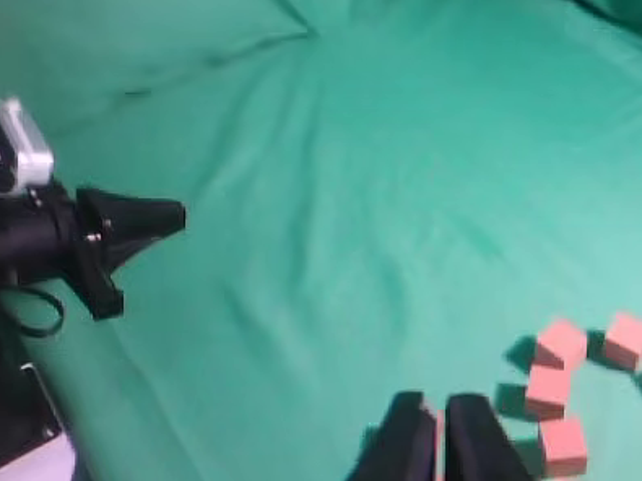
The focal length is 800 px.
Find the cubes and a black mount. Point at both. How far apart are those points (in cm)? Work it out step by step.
Cubes: at (563, 444), depth ≈ 56.3 cm
Black mount: at (39, 234), depth ≈ 53.2 cm
Difference across the image ≈ 38.2 cm
Depth difference = 56.3 − 53.2 = 3.1 cm
Distance = √(difference across the image² + depth difference²) = √(38.2² + 3.1²) = 38.3 cm
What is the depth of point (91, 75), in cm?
89.9
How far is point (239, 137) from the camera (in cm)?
89.4
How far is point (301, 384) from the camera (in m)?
0.645
